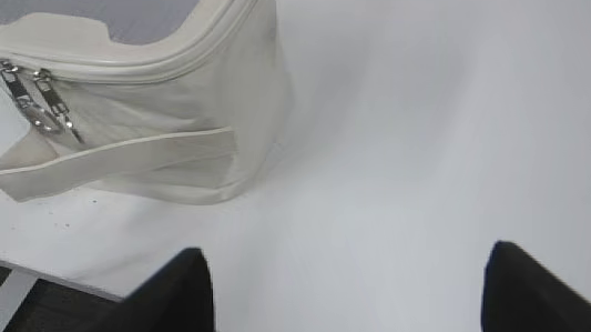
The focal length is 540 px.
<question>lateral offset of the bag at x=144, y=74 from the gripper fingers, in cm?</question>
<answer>Left 10.3 cm</answer>
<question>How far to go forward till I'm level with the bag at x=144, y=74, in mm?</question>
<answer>180 mm</answer>
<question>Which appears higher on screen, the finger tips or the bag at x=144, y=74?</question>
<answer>The bag at x=144, y=74</answer>
